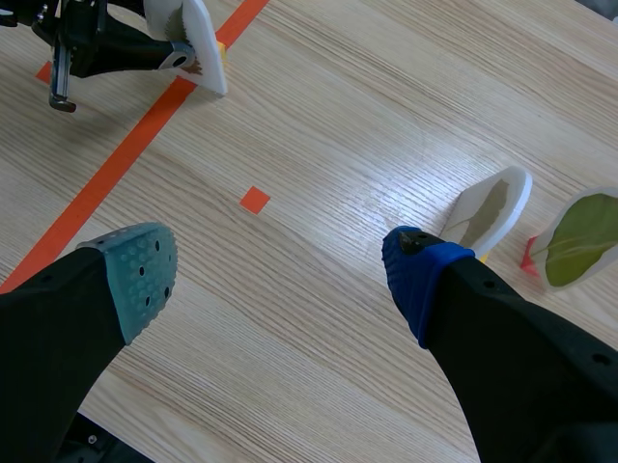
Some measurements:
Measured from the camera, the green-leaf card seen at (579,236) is 285 millimeters away.
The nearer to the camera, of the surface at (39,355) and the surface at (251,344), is the surface at (39,355).
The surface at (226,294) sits 312 millimeters from the camera.
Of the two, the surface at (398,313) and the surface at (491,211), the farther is the surface at (398,313).
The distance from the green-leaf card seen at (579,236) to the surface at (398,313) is 152 millimeters.
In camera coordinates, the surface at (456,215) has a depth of 335 millimeters.
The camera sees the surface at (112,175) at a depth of 325 millimeters.
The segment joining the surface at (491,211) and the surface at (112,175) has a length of 309 millimeters.
